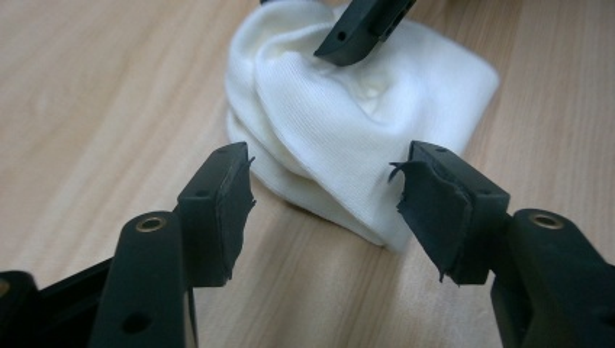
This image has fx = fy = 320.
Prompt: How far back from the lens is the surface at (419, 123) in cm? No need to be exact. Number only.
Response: 10

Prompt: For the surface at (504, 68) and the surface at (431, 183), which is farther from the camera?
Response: surface at (504, 68)

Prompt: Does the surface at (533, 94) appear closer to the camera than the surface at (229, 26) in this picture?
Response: Yes

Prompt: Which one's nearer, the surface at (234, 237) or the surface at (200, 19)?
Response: surface at (234, 237)

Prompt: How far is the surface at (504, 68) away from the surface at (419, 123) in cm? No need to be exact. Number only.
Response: 9

